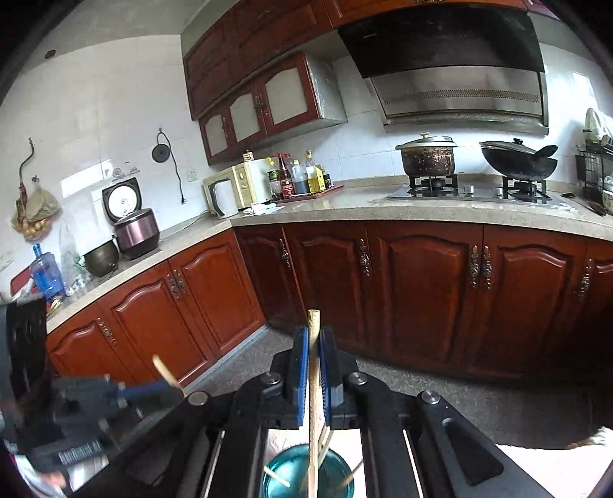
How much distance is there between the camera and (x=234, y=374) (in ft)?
4.102

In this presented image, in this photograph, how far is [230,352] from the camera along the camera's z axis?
135.5cm

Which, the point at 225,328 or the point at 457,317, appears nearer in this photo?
the point at 457,317

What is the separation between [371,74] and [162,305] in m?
1.501

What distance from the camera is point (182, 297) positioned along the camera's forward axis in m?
1.077

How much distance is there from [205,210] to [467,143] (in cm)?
180.0

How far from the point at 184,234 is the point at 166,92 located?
4.061 ft

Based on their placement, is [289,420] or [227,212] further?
[227,212]

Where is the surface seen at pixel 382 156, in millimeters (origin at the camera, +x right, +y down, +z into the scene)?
(403, -634, 1157)

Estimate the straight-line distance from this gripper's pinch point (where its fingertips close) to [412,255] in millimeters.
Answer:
713

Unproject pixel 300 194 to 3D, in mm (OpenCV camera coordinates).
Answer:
(-55, -430, 1282)

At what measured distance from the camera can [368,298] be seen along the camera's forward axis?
94.7 centimetres

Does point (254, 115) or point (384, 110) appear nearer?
point (384, 110)

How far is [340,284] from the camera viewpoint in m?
1.002

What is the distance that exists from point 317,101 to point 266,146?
684 mm

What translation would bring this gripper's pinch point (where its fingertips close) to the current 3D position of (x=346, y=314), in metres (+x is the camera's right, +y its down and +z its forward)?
(0.166, 0.167, 0.939)

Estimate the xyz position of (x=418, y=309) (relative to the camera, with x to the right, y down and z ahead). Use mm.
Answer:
(412, 149, 823)

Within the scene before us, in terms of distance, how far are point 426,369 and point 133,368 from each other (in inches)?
56.18

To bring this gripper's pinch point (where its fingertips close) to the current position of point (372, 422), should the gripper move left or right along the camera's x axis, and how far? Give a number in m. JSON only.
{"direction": "right", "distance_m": 0.019}

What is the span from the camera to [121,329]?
814mm

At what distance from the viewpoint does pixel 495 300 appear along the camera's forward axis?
1.989 feet

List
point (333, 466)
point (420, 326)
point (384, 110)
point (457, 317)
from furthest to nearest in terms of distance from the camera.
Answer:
point (384, 110), point (420, 326), point (457, 317), point (333, 466)

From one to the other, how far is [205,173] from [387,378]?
1.868 metres

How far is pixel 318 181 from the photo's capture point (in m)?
1.202

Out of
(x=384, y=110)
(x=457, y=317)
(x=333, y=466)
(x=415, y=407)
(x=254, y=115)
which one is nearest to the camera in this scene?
(x=415, y=407)

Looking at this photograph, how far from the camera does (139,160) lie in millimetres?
1182

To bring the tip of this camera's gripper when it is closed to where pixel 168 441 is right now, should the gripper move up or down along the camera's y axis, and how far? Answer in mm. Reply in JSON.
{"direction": "down", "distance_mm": 18}
